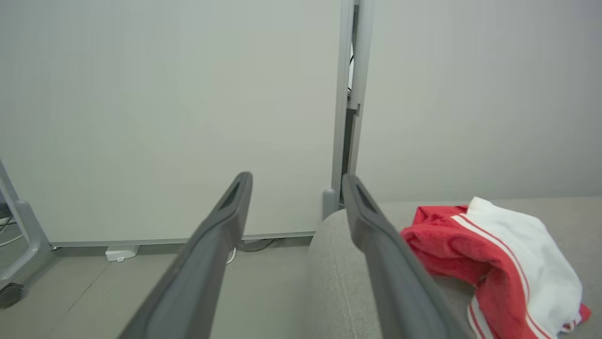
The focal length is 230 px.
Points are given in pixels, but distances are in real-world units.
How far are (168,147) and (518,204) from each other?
819mm

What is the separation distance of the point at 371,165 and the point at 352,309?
498mm

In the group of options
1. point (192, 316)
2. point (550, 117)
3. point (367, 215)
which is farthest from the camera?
point (550, 117)

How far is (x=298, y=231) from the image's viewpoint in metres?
0.78

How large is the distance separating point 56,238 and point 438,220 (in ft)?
3.54

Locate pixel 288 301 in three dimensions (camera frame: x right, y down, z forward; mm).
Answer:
(-28, 372, 639)

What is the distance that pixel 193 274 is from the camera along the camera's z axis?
0.200 feet

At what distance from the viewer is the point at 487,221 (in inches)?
8.94

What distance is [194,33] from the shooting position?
0.53m

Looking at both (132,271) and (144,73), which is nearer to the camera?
(144,73)

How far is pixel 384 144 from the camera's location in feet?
2.22

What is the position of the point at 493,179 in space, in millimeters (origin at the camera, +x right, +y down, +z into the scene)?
(657, 38, 752)

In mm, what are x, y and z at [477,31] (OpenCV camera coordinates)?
(455, -346, 559)

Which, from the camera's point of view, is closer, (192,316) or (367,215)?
(192,316)

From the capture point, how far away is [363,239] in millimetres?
81

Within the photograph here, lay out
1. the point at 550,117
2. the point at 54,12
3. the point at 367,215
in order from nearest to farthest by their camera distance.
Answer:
the point at 367,215 → the point at 54,12 → the point at 550,117

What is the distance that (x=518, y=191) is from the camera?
782 millimetres

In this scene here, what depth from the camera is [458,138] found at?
0.68 meters

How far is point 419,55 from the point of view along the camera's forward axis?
57.8cm

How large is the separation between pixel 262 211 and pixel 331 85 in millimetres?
431

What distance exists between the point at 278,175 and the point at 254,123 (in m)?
0.17

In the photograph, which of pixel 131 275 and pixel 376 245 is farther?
pixel 131 275

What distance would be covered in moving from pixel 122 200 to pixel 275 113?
534 millimetres
